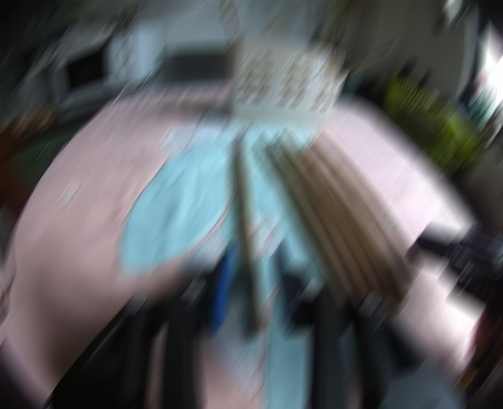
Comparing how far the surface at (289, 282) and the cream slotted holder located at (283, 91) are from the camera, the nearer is the surface at (289, 282).
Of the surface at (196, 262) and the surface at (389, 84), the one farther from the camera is the surface at (389, 84).
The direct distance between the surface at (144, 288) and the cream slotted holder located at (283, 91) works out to 12 in.
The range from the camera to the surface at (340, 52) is 31 in.
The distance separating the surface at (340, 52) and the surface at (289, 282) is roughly 50 in.
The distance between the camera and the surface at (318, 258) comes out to 6 in.
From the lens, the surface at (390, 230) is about 7 in away.
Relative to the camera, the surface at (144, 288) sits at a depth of 5 in.
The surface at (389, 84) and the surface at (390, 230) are 32 in apart.
